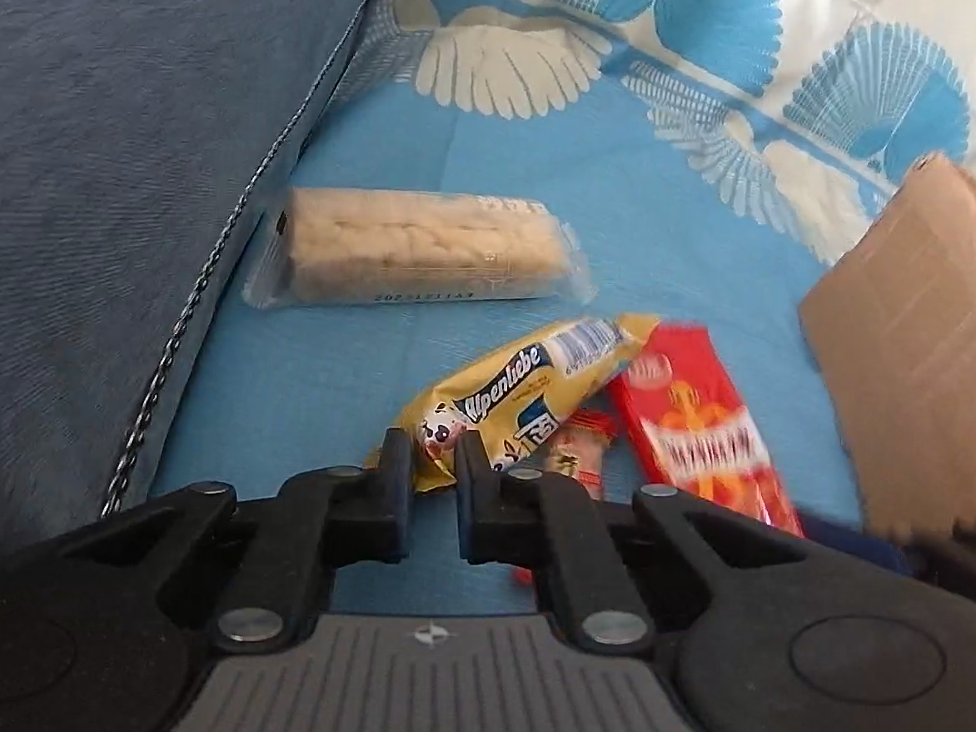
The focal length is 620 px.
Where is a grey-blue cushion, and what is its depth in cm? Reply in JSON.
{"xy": [72, 3], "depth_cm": 7.8}
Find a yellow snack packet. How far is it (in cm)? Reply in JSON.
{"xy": [521, 390], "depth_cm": 17.1}
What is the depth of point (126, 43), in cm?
9.2
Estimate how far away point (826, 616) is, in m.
0.054
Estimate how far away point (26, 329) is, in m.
0.074
